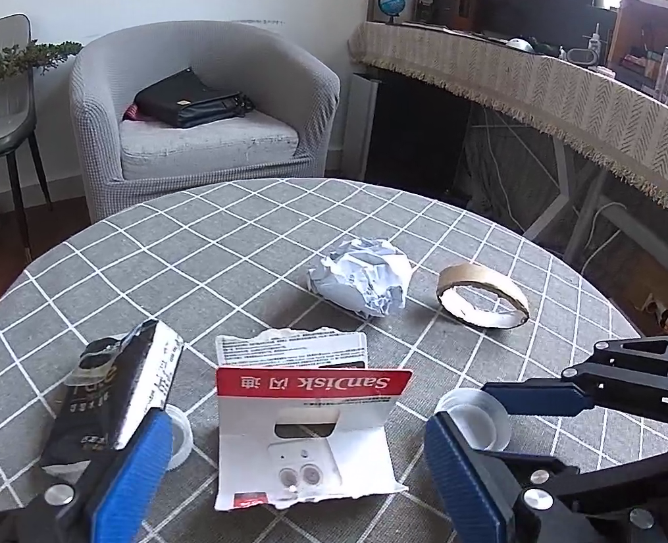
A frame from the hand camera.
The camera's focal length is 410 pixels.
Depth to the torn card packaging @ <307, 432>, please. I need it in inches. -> approximately 7 inches
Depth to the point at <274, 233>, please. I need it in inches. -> approximately 12 inches
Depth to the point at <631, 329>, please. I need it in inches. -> approximately 11 inches
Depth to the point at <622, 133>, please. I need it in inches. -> approximately 25 inches
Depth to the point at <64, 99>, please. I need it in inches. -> approximately 46 inches
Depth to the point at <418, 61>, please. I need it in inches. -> approximately 48 inches
